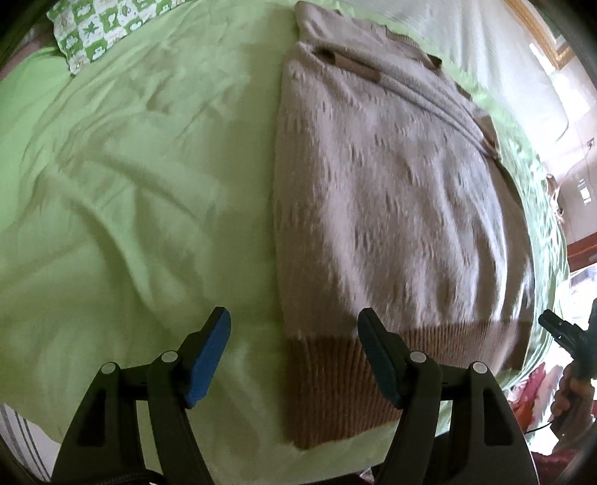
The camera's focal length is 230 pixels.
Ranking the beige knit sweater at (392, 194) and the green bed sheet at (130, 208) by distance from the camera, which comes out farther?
The beige knit sweater.
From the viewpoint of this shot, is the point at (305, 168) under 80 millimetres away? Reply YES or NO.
NO.
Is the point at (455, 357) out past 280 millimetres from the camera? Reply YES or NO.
NO.
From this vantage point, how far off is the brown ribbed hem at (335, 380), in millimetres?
Around 125 millimetres.
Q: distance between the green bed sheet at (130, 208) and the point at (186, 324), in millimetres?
Around 88 millimetres.
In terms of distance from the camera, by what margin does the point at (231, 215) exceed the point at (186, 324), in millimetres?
Around 23 millimetres.
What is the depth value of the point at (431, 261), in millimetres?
Around 178 millimetres.
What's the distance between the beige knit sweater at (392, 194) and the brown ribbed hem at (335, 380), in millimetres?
Around 153 millimetres.
